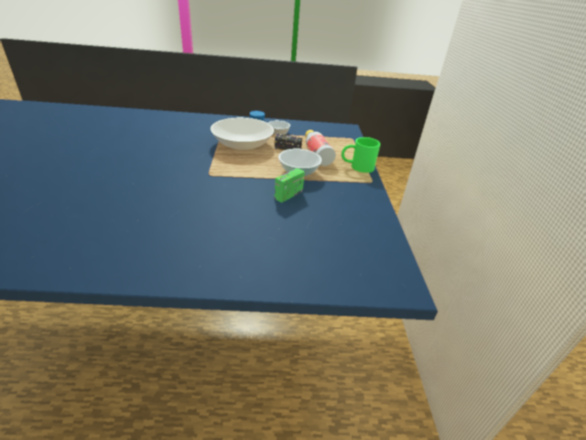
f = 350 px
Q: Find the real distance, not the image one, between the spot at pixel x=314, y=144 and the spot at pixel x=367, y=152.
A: 6.1 in.
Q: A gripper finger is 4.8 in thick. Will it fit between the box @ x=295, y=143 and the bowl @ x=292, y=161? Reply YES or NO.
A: NO.
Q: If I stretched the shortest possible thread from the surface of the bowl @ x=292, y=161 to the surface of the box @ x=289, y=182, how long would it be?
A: 1.1 in.
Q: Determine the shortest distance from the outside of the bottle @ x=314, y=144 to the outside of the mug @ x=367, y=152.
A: 0.6 in.
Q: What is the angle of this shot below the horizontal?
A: 35°.
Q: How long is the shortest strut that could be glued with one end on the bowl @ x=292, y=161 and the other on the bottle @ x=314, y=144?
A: 0.4 in.
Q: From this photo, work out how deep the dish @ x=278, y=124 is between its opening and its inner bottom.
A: 0.7 in.
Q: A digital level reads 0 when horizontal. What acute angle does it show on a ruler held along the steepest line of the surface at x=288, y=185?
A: 89°.
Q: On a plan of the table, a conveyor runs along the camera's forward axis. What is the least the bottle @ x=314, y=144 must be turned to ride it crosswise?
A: 75°.
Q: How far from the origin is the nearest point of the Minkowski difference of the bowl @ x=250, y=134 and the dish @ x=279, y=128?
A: 1.5 in.
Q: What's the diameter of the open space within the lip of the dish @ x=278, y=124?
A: 2.7 in.
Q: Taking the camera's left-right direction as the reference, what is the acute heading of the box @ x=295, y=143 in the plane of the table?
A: 13°.
